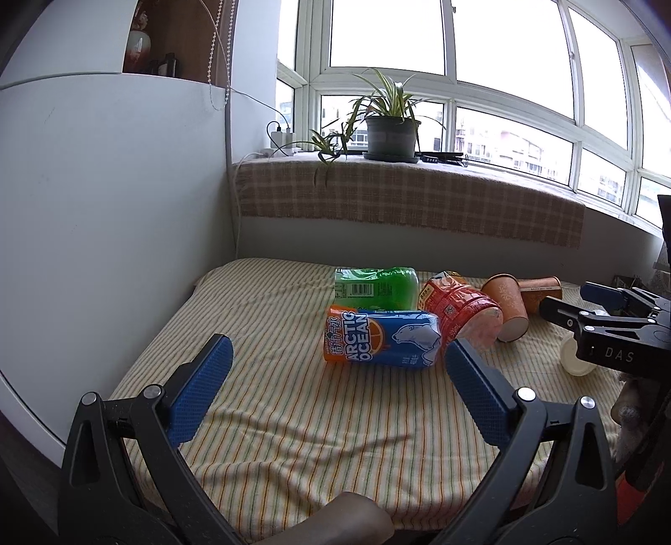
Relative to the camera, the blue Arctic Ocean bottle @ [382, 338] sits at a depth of 25.3 cm.
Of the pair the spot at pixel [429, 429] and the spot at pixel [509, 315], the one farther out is the spot at pixel [509, 315].
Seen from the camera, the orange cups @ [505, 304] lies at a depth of 29.8 cm.
